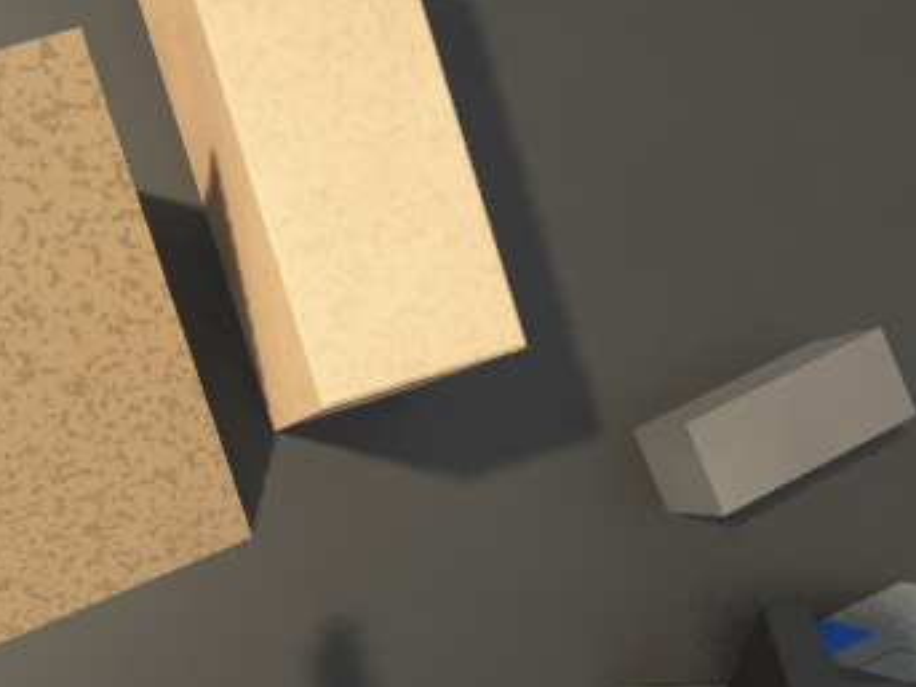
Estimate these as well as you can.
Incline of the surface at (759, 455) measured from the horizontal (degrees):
0 deg
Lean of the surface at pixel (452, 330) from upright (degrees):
90 deg
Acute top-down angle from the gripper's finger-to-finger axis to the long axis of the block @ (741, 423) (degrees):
26 deg
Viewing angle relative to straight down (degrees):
19 deg
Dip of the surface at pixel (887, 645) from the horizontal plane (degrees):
90 deg
